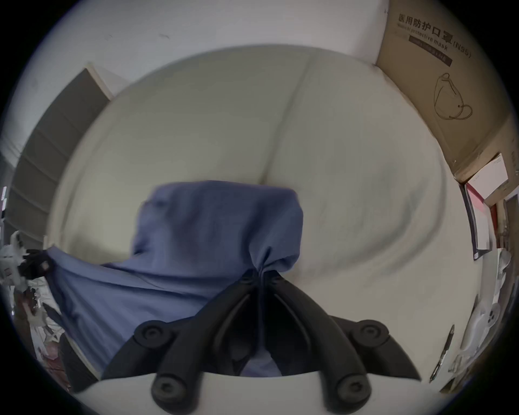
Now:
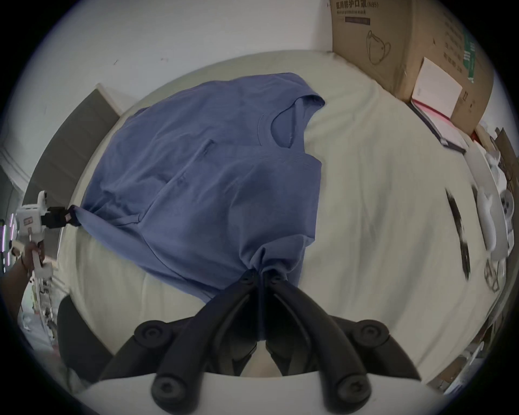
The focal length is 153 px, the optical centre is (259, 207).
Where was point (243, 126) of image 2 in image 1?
hidden
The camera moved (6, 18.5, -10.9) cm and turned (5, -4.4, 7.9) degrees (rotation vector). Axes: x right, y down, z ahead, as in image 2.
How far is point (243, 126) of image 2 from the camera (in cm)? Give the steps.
Same point in image 1: hidden, so can't triangulate
Estimated depth ≈ 20.8 cm
